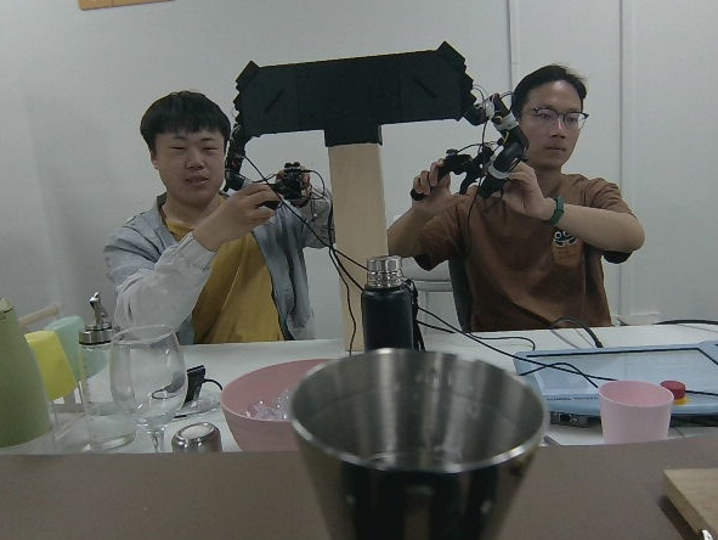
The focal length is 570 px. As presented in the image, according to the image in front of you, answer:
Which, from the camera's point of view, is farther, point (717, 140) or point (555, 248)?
point (717, 140)

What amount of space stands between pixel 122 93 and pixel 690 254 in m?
2.44

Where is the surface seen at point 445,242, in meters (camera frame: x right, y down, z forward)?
(0.233, -0.074, 1.530)

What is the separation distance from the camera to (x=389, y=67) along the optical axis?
100.2 cm

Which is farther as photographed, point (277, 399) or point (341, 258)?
point (341, 258)

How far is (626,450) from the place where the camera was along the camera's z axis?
45.8cm

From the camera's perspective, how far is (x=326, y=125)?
1.04 metres

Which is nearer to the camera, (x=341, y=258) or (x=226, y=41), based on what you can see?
(x=341, y=258)

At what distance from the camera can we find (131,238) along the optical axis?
129.7 cm

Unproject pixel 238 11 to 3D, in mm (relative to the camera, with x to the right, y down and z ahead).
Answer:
(-484, -1038, 2283)

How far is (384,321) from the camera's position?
2.467 feet

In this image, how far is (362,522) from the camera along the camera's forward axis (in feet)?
0.72

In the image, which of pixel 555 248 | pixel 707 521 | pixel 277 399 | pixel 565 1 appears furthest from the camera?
pixel 565 1

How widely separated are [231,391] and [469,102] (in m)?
0.66

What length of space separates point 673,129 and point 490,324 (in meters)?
1.33

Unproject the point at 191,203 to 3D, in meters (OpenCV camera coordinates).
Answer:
(-0.385, -0.152, 1.297)

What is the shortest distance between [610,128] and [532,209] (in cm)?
130.1

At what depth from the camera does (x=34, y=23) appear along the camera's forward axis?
233.0 cm

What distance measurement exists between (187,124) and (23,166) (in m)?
1.65

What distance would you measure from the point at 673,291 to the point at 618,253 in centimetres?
121.6

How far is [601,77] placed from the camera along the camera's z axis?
222.8 cm

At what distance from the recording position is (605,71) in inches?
87.53

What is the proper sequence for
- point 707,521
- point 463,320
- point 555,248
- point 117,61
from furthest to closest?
point 117,61
point 463,320
point 555,248
point 707,521
